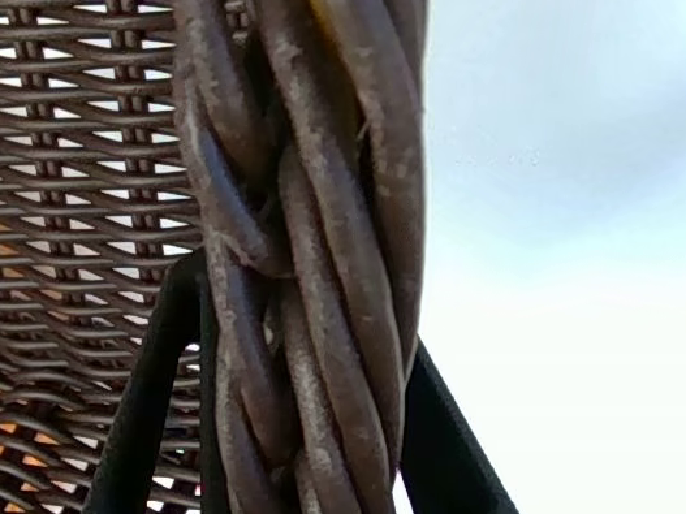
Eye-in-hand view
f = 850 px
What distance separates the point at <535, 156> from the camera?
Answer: ~0.371 metres.
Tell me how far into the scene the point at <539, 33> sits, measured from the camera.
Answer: ~0.357 metres.
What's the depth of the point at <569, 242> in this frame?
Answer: ~0.382 metres.
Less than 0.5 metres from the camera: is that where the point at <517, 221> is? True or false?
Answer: True.
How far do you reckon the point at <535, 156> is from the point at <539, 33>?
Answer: ~0.048 metres.
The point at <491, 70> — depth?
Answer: ~0.363 metres.
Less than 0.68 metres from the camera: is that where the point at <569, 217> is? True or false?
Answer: True.
